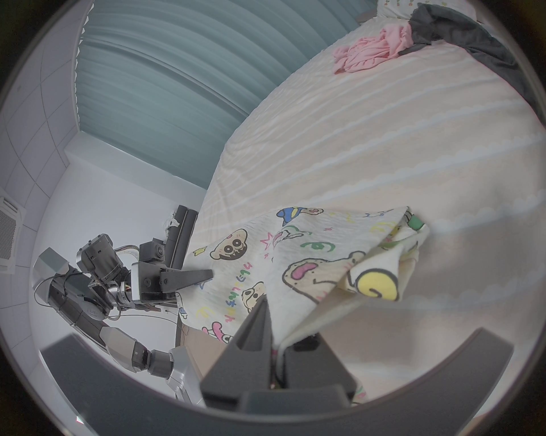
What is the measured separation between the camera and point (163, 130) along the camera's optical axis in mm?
1411

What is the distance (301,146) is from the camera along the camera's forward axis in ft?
1.138

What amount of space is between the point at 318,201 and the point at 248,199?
264 millimetres

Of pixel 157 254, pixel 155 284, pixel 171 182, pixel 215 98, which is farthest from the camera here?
pixel 171 182

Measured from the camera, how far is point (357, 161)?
21.1cm

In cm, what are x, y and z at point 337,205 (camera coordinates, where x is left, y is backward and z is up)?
(-9.9, -21.5, 1.9)

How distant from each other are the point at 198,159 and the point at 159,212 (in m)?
1.056

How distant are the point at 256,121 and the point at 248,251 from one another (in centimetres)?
95.2

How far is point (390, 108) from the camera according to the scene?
18.1 centimetres

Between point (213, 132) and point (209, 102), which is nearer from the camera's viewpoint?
point (209, 102)

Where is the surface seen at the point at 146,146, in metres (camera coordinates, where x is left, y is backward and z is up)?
(1.849, -1.606, 1.048)

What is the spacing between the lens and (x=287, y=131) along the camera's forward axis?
1.450 ft

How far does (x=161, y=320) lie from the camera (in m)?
1.679

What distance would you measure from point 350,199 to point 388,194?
2.18 inches

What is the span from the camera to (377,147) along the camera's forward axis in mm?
188

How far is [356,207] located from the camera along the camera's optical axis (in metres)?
0.190

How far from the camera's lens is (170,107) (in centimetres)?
116.1

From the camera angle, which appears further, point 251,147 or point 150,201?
point 150,201

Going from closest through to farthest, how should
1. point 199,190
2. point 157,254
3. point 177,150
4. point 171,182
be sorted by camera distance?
1. point 157,254
2. point 177,150
3. point 171,182
4. point 199,190

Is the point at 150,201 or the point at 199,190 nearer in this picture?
the point at 150,201

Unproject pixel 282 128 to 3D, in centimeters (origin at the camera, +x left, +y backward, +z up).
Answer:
(-3.5, -48.4, 32.5)

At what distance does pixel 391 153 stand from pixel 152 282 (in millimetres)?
367

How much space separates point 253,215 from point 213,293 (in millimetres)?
262
